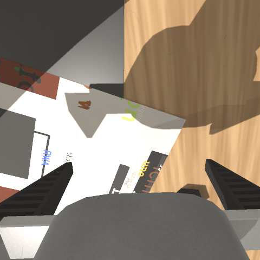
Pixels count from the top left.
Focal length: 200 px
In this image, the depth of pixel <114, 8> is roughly 126mm.
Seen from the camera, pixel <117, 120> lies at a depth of 162mm.
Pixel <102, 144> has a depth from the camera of 174mm.
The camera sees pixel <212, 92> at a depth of 150mm.
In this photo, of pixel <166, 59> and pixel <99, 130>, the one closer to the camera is pixel <166, 59>.
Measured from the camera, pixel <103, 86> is 150mm away.
